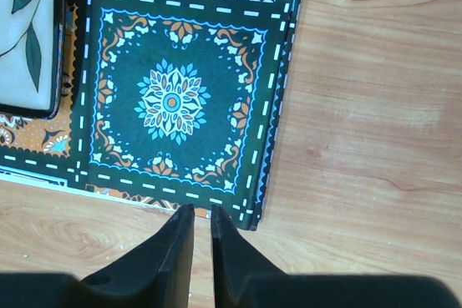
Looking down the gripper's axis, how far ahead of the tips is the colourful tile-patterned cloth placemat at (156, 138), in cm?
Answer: 8.5
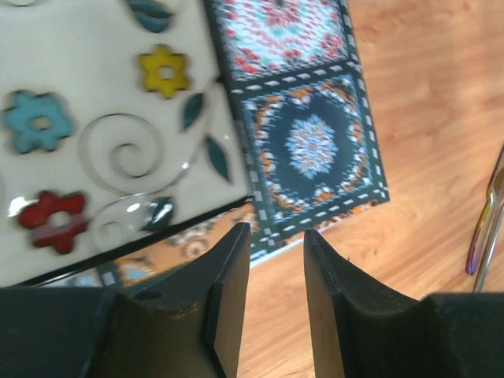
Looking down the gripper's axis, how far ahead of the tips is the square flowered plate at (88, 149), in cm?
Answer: 7.0
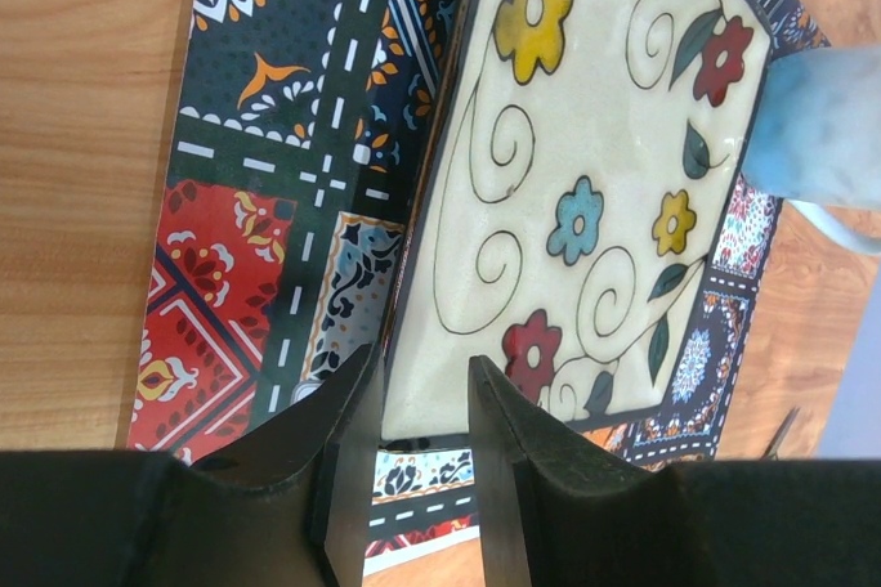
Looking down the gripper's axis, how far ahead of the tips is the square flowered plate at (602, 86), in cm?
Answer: 11.8
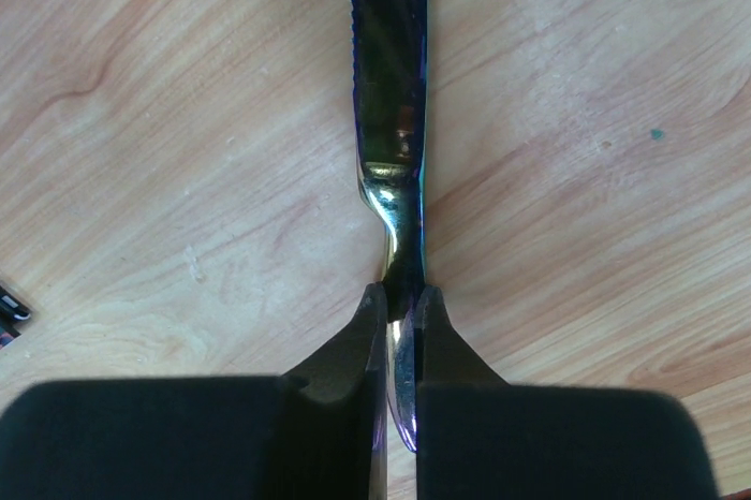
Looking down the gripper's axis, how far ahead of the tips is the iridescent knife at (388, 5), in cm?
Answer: 3.5
